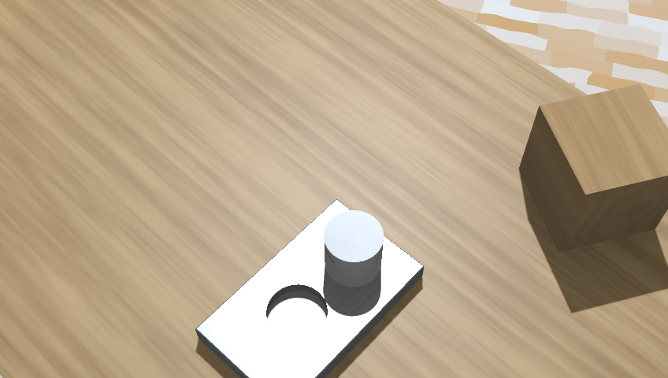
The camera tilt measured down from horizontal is 57 deg.
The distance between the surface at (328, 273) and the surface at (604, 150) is 13.4 centimeters.
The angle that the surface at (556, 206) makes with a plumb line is 0 deg.
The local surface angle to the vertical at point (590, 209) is 0 deg.
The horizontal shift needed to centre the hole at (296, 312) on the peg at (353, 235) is 3.6 centimeters.
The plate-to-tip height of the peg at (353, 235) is 2.3 centimeters.
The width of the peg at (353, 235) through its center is 2.6 centimeters.
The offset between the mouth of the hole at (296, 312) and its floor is 0.6 centimeters.
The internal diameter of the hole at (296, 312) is 2.7 centimeters.
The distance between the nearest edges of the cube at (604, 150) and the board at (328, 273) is 6.7 centimeters.
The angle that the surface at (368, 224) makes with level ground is 0 deg.
